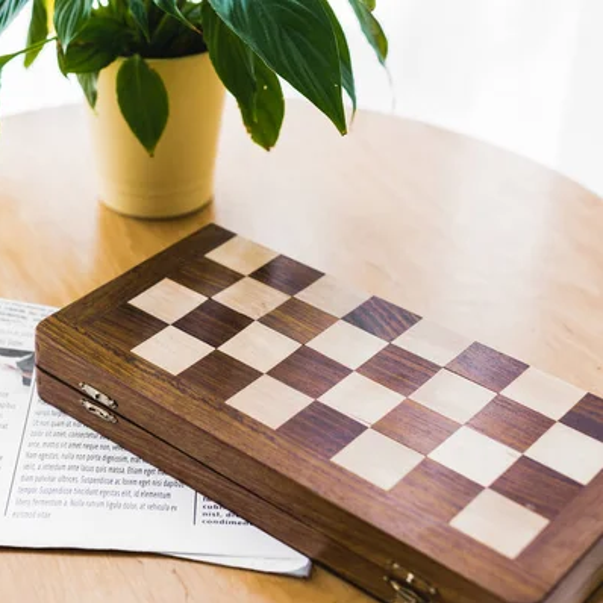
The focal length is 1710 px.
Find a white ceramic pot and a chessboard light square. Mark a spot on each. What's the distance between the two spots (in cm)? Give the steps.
White ceramic pot: at (173, 150), depth ≈ 121.6 cm
Chessboard light square: at (499, 523), depth ≈ 89.8 cm
Offset across the image ≈ 28.0 cm
Depth offset = 121.6 - 89.8 = 31.8 cm
Straight-line distance = √(offset across the image² + depth offset²) = √(28.0² + 31.8²) = 42.4 cm
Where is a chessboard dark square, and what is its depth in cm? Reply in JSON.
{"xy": [435, 490], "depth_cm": 91.6}
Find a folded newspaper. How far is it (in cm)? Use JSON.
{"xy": [14, 458], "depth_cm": 102.0}
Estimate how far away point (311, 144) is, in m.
1.377
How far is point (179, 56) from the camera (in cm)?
117.6
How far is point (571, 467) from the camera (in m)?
0.932
